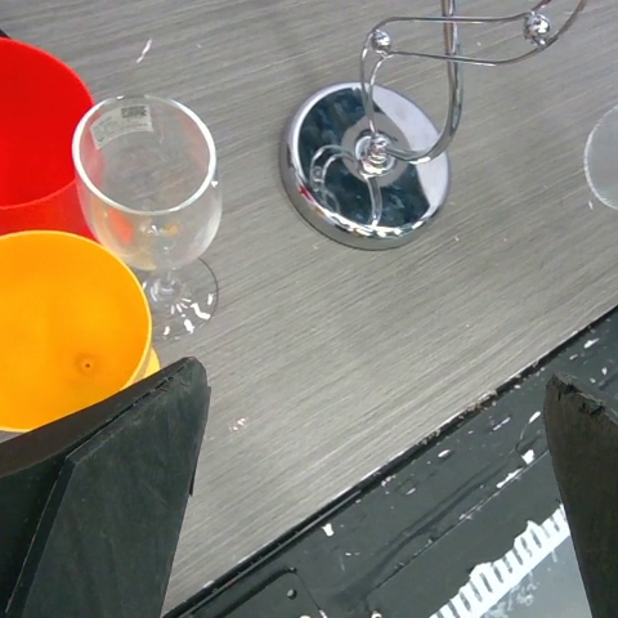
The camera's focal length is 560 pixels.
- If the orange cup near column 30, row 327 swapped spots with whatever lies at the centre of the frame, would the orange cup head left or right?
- Right
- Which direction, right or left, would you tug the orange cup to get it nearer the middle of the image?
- Right
